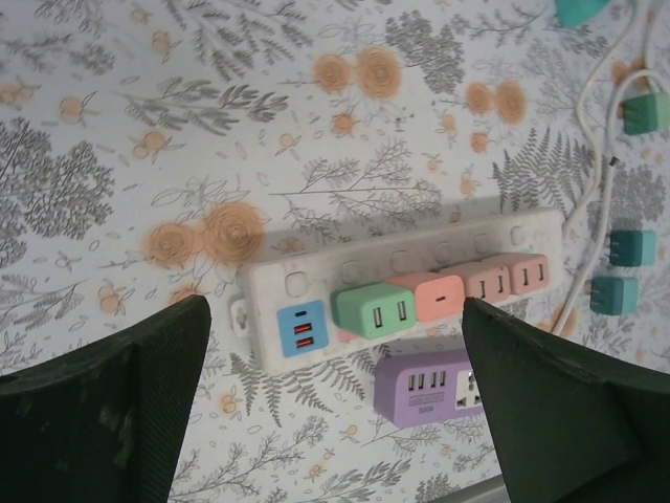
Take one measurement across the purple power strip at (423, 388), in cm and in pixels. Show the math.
True size ~ 5.4 cm
Endpoints: (418, 355), (430, 422)
Size in pixels = sqrt((430 - 418)**2 + (422 - 355)**2) = 68 px
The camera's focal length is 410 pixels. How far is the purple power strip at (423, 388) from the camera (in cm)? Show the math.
Depth = focal length * true size / size in pixels = 410 * 5.4 / 68 = 32.6 cm
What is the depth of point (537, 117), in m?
0.41
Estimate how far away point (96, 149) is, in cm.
24.9
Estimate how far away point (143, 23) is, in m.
0.26
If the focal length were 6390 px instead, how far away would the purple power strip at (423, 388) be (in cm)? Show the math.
Depth = focal length * true size / size in pixels = 6390 * 5.4 / 68 = 507.4 cm
